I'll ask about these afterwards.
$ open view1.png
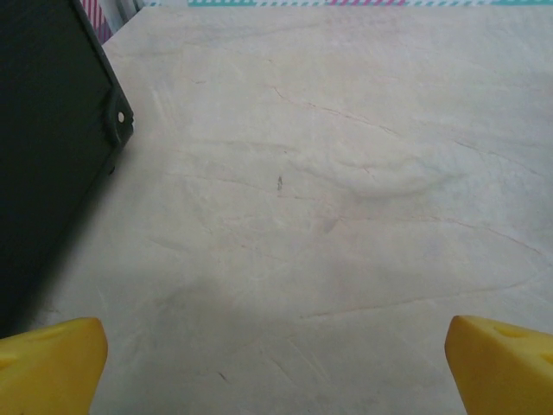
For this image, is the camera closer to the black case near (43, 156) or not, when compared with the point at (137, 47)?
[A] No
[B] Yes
[B]
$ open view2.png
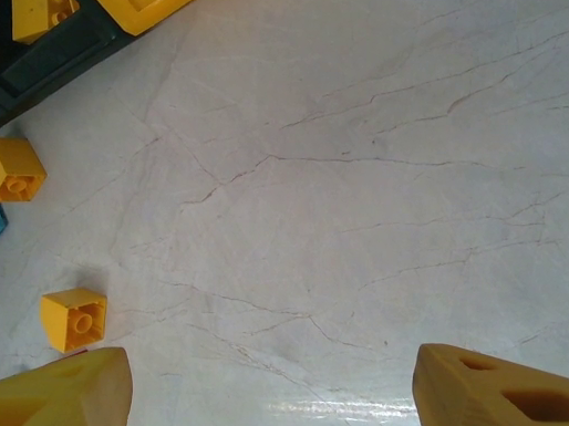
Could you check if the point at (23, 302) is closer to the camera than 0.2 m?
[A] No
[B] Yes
[A]
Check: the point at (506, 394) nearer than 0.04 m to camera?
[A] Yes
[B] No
[B]
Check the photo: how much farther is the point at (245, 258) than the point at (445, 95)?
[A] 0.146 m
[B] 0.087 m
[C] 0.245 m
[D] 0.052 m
[D]
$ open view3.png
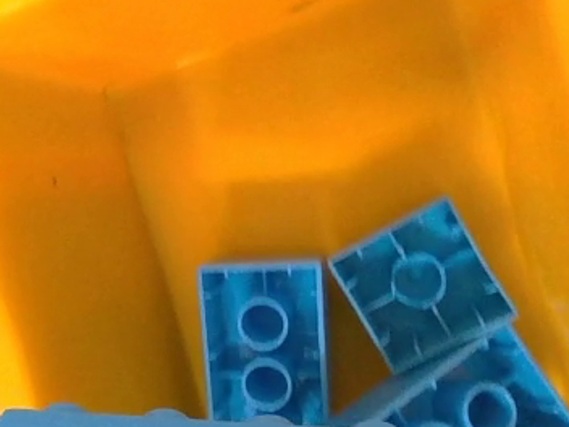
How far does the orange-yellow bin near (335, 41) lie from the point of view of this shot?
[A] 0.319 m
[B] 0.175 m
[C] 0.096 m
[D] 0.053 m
[B]
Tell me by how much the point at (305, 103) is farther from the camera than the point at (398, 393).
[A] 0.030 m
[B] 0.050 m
[A]
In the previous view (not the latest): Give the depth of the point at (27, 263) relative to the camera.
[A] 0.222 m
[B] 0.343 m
[B]
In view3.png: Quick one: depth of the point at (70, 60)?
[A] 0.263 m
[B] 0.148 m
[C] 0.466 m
[B]
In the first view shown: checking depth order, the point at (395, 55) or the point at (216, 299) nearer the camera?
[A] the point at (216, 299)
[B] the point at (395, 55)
[A]
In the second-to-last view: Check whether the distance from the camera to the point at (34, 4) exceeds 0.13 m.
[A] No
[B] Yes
[B]
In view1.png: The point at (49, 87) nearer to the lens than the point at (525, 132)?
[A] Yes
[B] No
[A]
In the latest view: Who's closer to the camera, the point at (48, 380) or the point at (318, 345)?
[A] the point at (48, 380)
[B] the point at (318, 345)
[A]
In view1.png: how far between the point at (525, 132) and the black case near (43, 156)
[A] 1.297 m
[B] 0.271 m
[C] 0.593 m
[B]
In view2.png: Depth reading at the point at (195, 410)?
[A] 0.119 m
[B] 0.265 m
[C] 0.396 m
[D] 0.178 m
[B]
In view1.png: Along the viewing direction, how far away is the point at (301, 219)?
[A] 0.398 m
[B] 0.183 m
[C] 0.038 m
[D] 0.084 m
[B]
